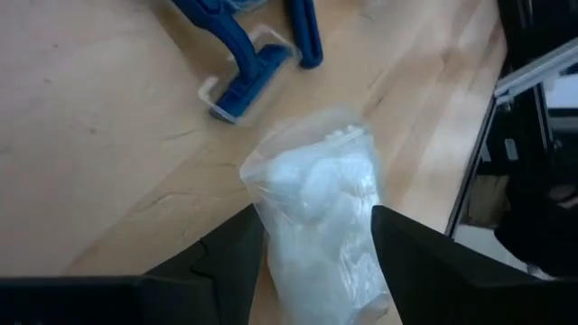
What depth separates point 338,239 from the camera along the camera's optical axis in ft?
0.380

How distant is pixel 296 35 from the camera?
13.0 cm

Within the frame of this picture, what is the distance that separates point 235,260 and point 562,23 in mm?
489

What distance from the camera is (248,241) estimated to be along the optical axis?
3.29 inches

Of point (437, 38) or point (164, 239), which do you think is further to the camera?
point (437, 38)

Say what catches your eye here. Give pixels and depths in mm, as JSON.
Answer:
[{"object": "cotton swab packet", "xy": [325, 221], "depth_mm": 114}]

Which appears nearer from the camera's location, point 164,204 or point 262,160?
point 164,204

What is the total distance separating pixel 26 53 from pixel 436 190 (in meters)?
0.247

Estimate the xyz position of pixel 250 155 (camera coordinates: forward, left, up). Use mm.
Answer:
(115, 16, 4)

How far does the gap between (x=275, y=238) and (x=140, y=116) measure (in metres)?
0.059

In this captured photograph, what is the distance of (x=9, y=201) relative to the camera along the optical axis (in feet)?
0.225

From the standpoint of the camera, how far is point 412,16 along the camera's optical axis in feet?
0.708

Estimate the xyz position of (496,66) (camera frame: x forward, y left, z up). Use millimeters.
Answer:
(372, -263, 127)

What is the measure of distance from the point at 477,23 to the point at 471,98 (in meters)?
0.096

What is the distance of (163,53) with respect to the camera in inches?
3.69

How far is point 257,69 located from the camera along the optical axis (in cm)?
10.7

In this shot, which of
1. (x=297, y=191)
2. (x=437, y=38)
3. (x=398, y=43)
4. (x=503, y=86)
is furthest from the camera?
(x=503, y=86)

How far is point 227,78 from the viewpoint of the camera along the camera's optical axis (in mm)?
109
